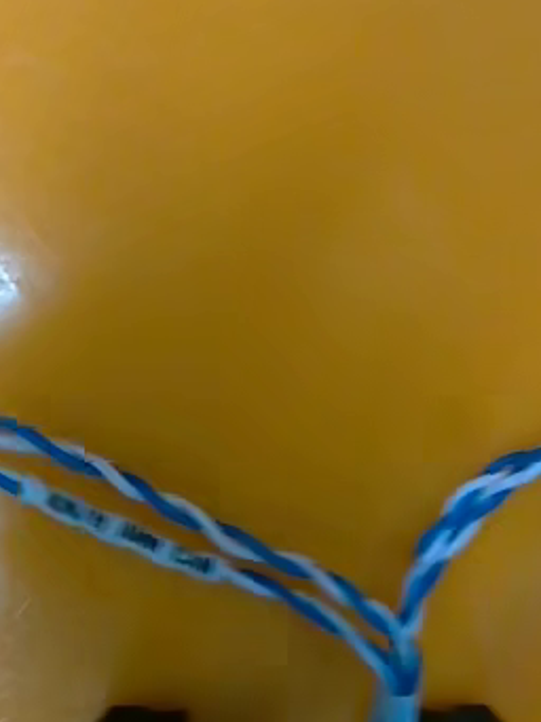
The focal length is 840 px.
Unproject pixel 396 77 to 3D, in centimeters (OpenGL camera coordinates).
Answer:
(1.1, 2.5, -7.1)

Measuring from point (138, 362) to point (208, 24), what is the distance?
1.26 inches

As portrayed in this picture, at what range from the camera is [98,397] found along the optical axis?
0.273 ft

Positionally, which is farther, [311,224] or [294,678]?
[294,678]

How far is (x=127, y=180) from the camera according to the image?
2.92 inches

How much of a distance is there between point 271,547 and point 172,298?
0.030 meters

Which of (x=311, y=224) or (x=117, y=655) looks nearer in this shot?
(x=311, y=224)

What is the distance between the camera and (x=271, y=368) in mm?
82

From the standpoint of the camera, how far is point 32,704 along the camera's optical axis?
10.0 cm

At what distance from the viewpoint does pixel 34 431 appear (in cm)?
8.4

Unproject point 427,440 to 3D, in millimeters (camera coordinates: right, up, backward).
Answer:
(16, -8, -86)

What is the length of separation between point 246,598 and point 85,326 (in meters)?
0.036

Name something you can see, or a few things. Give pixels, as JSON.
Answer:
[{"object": "cable", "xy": [195, 549]}]

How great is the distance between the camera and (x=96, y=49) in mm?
70

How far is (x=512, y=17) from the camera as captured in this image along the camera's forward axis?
6.9 cm

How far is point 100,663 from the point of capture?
0.319 feet
